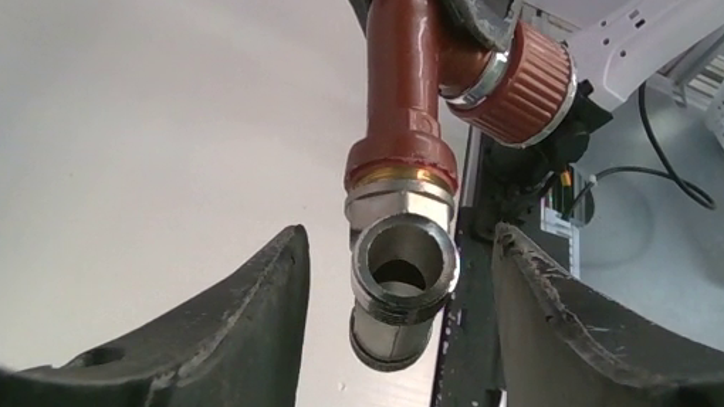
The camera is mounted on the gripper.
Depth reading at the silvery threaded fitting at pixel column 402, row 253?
12.7 cm

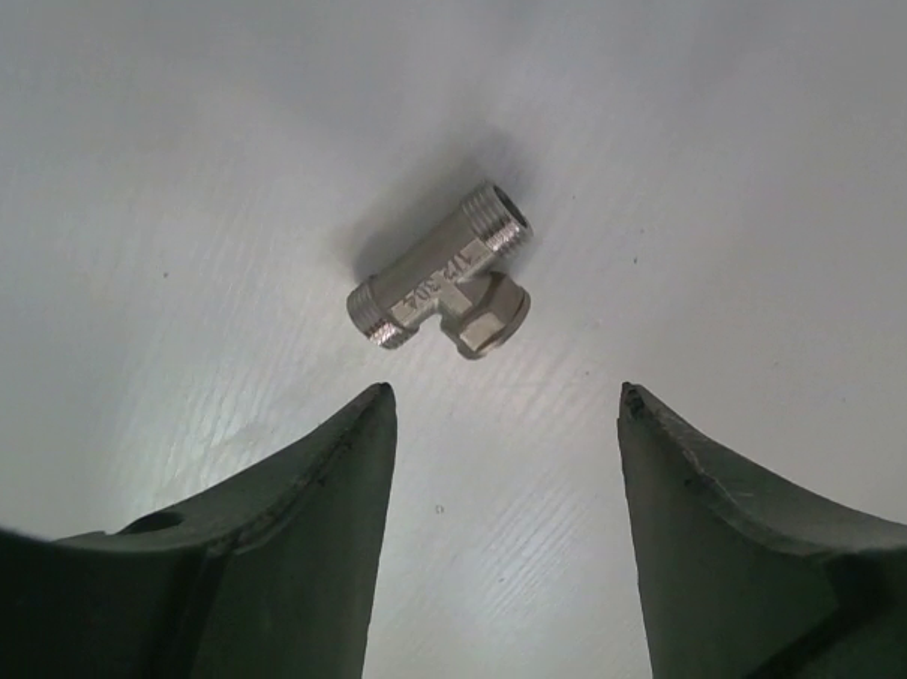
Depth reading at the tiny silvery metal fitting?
17.3 cm

